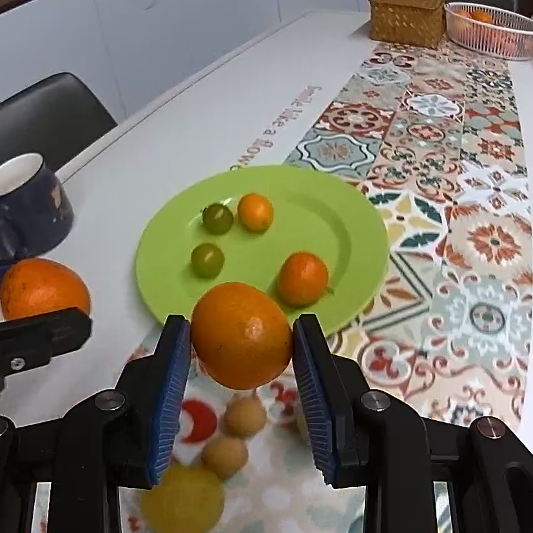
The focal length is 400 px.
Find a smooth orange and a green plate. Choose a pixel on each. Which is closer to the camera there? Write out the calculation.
Smooth orange: pixel (301, 285), depth ≈ 28.2 cm
Green plate: pixel (323, 215), depth ≈ 37.1 cm
Comparison: 28.2 < 37.1
Closer: smooth orange
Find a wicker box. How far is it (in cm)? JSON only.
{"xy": [405, 15], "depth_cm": 71.8}
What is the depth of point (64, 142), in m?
0.574
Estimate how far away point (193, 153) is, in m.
0.507
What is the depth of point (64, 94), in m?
0.580
